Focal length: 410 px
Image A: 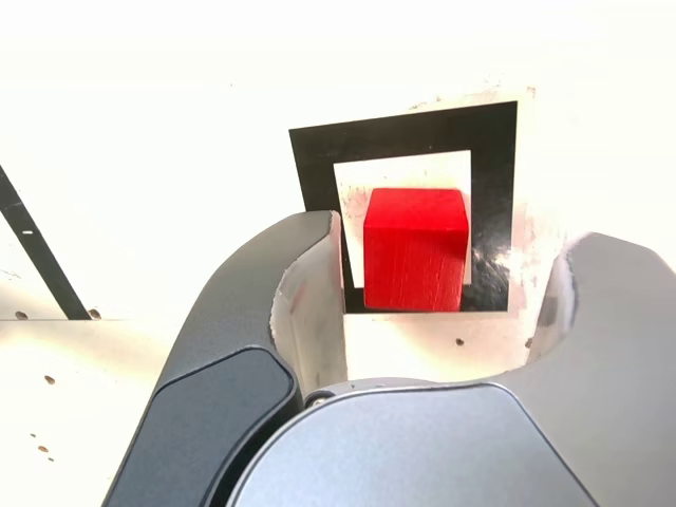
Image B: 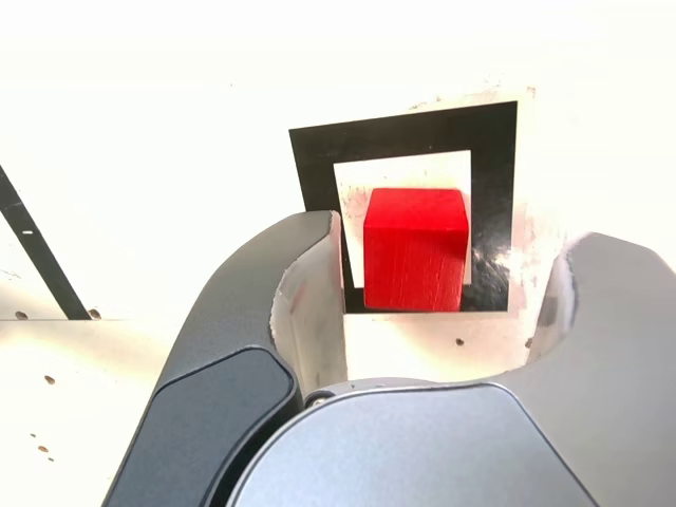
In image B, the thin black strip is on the left.
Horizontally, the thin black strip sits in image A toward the left.
